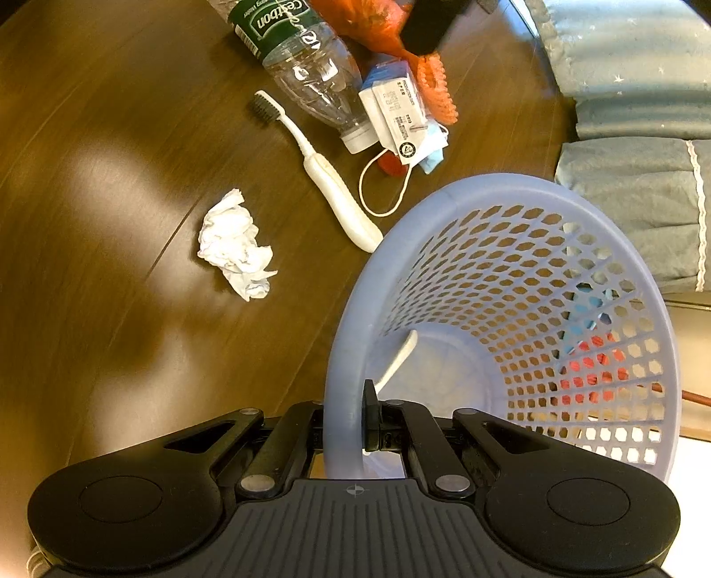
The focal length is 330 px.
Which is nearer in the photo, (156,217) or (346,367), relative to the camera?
(346,367)

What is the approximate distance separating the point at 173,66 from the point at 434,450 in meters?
0.26

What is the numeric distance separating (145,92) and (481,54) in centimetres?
44.1

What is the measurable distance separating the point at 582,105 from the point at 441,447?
0.88 metres

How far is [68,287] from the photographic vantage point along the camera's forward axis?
5.79 inches

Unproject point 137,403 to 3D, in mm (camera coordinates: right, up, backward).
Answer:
(-135, -64, -179)

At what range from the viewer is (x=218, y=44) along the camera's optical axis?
165mm

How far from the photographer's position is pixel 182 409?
0.640 feet

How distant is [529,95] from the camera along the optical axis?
0.41 meters

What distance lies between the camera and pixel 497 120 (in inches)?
13.85

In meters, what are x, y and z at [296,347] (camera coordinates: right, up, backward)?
(-0.032, -0.029, -0.238)

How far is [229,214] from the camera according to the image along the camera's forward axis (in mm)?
177

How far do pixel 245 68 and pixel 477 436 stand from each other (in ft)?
0.83

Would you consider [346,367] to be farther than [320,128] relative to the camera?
No

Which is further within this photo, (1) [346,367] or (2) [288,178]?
(2) [288,178]

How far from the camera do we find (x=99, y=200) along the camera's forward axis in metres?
0.15

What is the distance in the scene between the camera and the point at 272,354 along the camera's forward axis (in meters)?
0.23
